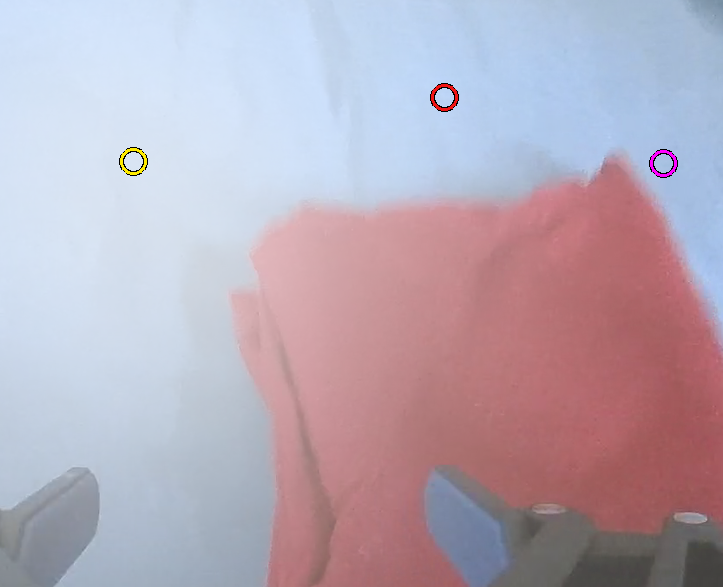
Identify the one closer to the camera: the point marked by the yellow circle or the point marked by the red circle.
the point marked by the yellow circle

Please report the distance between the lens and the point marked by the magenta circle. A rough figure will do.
42 cm

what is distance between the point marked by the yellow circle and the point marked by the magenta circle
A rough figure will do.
35 cm

